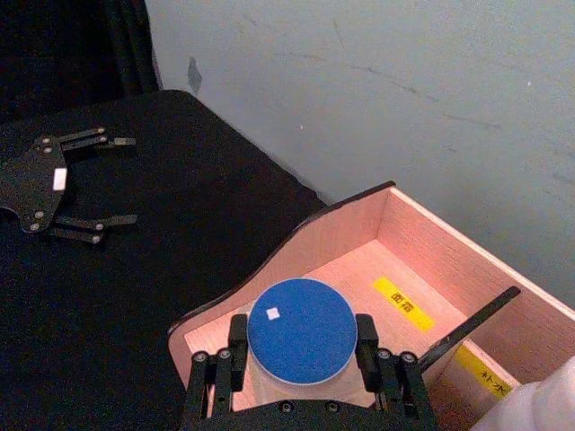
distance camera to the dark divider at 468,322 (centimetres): 19
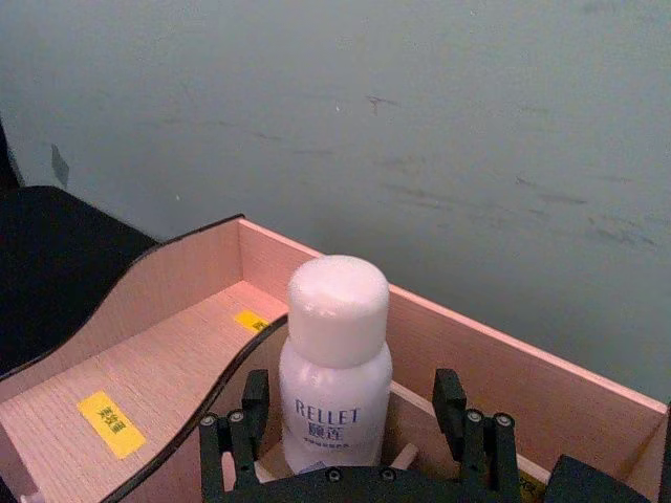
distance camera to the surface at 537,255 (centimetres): 26
